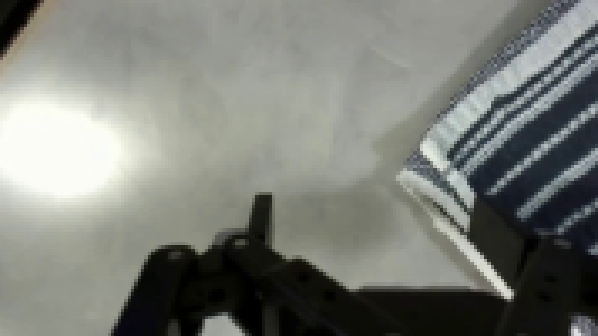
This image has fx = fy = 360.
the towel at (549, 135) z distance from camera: 191 millimeters
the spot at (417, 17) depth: 227 millimeters
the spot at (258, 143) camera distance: 247 millimeters
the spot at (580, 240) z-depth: 190 millimeters
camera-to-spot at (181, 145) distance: 255 millimeters
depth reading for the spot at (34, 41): 266 millimeters
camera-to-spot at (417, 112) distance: 232 millimeters
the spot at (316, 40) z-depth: 237 millimeters
